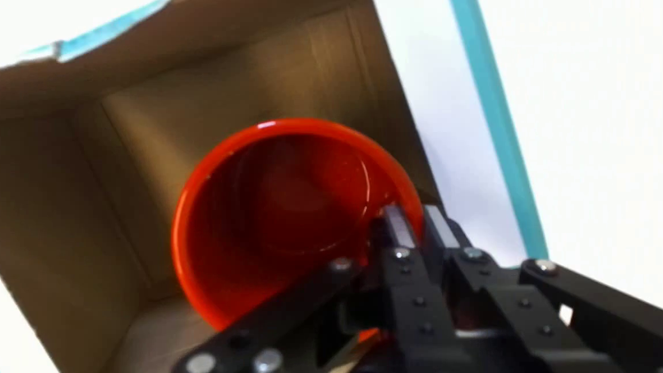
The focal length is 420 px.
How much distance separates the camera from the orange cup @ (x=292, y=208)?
About 233 millimetres

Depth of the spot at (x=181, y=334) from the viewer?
About 248 millimetres

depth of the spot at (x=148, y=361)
About 229 millimetres

